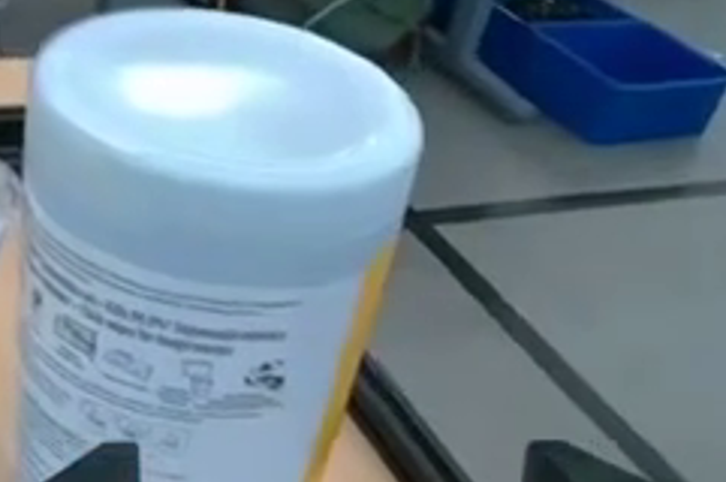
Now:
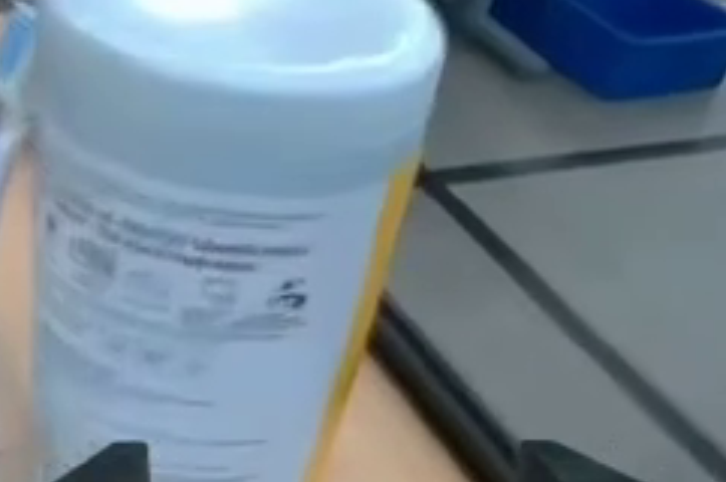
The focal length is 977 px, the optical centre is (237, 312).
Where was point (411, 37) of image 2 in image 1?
[388, 130]
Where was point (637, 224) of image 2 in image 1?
[619, 268]
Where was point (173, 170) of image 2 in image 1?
[155, 259]
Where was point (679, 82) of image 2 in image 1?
[664, 128]
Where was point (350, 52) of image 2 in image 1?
[329, 149]
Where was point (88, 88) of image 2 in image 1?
[75, 178]
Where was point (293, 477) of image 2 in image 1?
out of view
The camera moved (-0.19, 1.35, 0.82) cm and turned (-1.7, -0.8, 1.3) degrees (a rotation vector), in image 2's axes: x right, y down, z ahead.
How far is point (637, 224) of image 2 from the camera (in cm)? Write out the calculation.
Same point in image 1: (619, 268)
Lens distortion: small
With the camera's turn undone = (619, 268) rotated by (1.7, 0.8, -1.3) degrees = (634, 230)
Parallax in y = 230 − 224 = 6 px, too small to triangulate
Estimated depth ≈ 232.1 cm
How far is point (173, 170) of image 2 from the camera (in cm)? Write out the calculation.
Same point in image 1: (155, 259)
Lens distortion: small
With the camera's turn undone = (155, 259) rotated by (1.7, 0.8, -1.3) degrees = (167, 232)
Parallax in y = 232 − 170 = 62 px
Pixels from centre = 232 − 312 = -80 px
Depth = (focal length × move down − pixels from centre × move ahead) ÷ parallax = (977 × 1.35 − (-80) × 0.82) ÷ 62 = (1318.95 − (-65.6)) ÷ 62 = 1384.55 ÷ 62 = 22.3 cm
